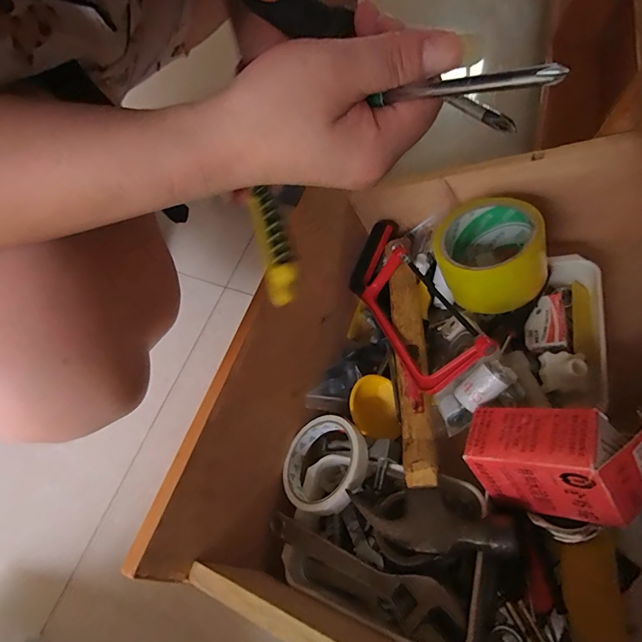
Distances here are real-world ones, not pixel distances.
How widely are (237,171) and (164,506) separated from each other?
25.2 centimetres

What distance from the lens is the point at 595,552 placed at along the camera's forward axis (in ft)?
0.934

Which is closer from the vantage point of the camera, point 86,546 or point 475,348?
point 475,348

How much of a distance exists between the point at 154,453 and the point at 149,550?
8.16 inches

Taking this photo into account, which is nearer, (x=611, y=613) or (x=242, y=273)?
(x=611, y=613)

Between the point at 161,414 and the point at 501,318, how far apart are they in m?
0.420

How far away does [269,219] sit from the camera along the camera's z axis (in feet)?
1.009

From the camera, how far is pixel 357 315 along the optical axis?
20.75 inches

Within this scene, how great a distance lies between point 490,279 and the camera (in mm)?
372

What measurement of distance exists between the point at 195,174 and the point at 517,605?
360 mm

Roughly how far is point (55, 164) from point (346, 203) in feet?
1.246

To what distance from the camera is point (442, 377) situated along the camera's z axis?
337 mm

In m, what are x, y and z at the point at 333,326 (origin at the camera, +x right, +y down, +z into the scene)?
(0.015, 0.007, 0.486)

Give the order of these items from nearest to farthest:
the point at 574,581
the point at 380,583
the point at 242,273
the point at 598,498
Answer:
the point at 598,498 → the point at 574,581 → the point at 380,583 → the point at 242,273

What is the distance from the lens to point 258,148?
0.174m

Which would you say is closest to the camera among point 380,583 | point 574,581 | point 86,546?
point 574,581

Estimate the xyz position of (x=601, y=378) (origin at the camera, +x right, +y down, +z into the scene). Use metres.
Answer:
(0.237, 0.048, 0.328)

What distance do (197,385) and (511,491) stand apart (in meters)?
0.389

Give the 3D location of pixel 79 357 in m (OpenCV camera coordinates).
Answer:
(-0.141, 0.021, 0.232)

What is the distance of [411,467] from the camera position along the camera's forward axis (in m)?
0.334

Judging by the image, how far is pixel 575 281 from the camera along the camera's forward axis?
400 mm

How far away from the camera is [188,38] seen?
43.2 cm
